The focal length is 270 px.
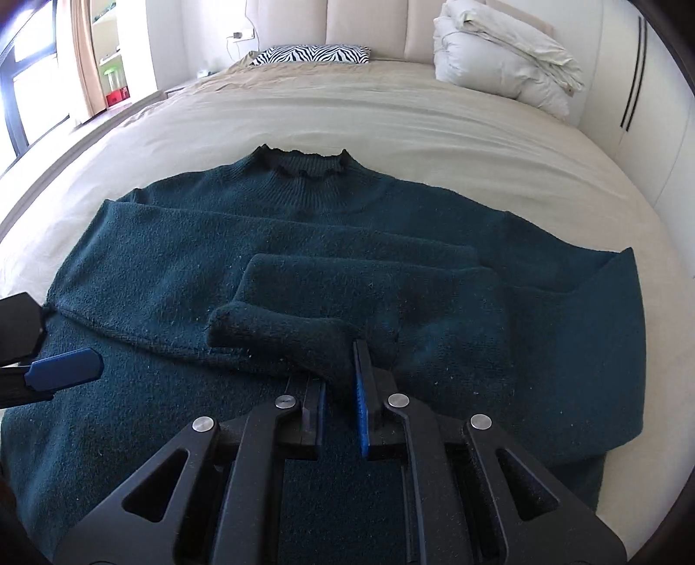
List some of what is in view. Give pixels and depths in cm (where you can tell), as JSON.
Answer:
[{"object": "dark teal knit sweater", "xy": [304, 226], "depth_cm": 18.0}, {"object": "zebra-print pillow", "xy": [312, 54], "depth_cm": 102.7}, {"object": "rolled white duvet", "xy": [499, 57]}, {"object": "beige bed cover", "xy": [347, 117], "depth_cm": 38.9}]

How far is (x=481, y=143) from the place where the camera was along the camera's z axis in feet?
1.200

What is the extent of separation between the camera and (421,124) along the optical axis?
38.9cm

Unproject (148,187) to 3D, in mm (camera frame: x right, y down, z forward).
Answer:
(-206, -98, 221)

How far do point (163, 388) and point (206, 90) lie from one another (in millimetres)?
959

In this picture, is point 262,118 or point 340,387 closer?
point 340,387

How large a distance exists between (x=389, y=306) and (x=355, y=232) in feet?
0.209

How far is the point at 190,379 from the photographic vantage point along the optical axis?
115 millimetres

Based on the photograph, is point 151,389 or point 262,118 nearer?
point 151,389

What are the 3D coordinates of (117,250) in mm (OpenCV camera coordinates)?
(-185, -24, 165)

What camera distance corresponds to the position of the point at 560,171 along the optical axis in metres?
0.344

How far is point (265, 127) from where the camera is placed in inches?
14.23

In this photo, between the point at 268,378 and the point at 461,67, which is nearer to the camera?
the point at 268,378

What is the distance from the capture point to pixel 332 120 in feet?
1.252

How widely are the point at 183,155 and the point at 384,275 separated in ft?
1.135

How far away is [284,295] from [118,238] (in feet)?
0.571

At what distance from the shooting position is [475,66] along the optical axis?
2.263 ft

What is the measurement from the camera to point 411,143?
0.330m
